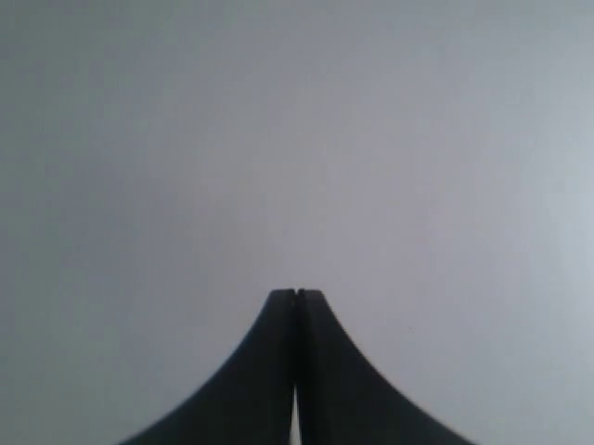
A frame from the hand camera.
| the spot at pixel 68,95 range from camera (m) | 0.472 |
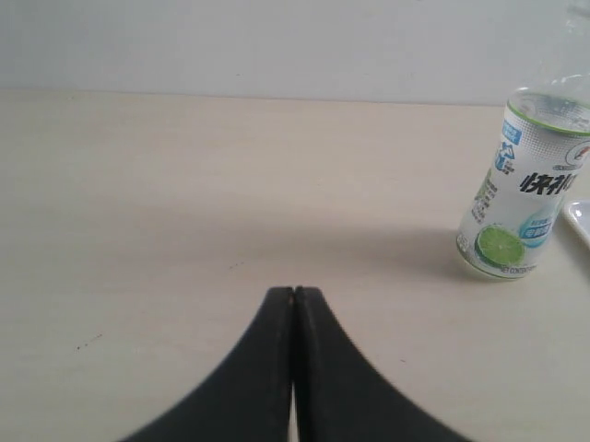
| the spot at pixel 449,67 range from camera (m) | 0.659 |
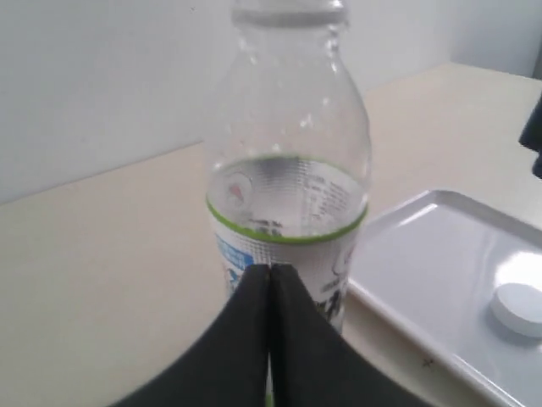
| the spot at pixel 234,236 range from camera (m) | 0.157 |
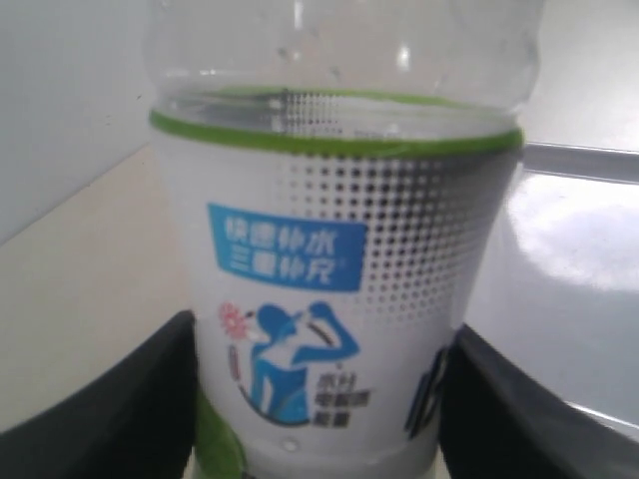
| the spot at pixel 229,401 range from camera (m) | 0.085 |
